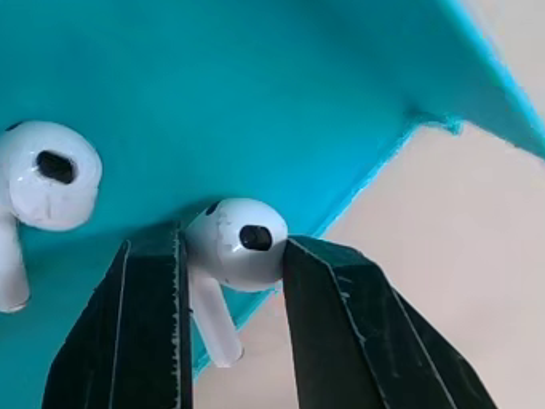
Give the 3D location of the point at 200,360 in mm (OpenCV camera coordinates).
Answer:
(-13, 29, 116)

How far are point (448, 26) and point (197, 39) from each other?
0.120 feet

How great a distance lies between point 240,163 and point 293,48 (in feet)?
0.07

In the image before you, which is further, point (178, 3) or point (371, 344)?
point (178, 3)

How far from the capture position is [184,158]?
10.3 cm

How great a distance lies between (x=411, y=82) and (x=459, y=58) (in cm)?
2.3

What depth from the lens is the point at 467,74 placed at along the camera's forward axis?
9.0 centimetres

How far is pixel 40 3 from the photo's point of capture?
0.277 feet

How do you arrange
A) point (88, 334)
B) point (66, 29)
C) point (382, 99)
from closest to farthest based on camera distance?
1. point (88, 334)
2. point (66, 29)
3. point (382, 99)

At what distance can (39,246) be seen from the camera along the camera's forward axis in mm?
97

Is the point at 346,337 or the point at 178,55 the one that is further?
the point at 178,55

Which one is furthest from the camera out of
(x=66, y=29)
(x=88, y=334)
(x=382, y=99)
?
(x=382, y=99)

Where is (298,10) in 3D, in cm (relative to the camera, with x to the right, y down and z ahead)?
(0.4, -3.1, 10.2)

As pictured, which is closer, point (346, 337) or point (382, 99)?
point (346, 337)

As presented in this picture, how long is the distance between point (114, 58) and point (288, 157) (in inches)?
1.39

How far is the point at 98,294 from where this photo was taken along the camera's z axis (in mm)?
72

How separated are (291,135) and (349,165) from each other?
1.4 centimetres

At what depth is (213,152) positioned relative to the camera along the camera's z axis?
10.5cm

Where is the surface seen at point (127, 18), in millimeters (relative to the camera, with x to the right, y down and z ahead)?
(-21, -27, 91)

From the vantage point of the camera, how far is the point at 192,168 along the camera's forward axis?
0.343 ft

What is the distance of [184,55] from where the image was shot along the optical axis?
96 mm

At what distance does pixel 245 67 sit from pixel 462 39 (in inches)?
1.35

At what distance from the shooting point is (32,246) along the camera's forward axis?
96 millimetres
